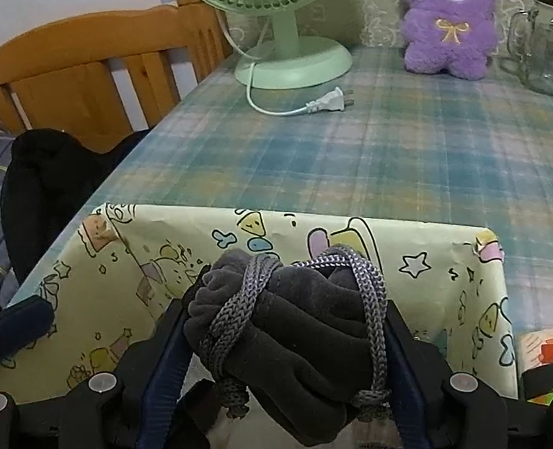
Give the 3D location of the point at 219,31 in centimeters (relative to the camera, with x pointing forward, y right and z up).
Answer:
(58.1, -9.8, 32.4)

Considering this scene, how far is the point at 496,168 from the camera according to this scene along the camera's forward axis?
311 mm

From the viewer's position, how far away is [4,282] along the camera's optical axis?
0.64 metres

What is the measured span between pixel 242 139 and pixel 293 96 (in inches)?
4.12

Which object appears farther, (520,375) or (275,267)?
(520,375)

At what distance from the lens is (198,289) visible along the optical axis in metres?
0.11

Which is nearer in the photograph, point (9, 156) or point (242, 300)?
point (242, 300)

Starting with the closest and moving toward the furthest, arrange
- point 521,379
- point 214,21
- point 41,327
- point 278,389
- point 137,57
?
point 278,389, point 41,327, point 521,379, point 214,21, point 137,57

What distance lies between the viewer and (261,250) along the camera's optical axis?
0.17m

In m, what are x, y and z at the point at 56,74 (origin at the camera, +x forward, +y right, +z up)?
(0.739, -0.518, 0.349)

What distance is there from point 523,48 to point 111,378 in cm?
57.3

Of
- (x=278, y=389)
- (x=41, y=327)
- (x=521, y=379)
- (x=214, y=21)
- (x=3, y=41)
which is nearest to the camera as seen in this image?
(x=278, y=389)

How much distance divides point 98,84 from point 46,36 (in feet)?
0.60

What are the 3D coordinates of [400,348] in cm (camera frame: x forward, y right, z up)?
(8.9, 3.1, -3.1)

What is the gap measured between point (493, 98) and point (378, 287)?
0.43 meters

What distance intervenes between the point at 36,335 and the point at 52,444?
0.09 m

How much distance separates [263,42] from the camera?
1.796ft

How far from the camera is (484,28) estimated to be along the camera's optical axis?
398mm

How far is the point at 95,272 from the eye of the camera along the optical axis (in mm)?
179

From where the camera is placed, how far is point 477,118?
14.66 inches

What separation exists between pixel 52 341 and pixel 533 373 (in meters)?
0.24

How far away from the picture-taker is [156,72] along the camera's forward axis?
679 millimetres

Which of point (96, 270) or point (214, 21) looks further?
point (214, 21)
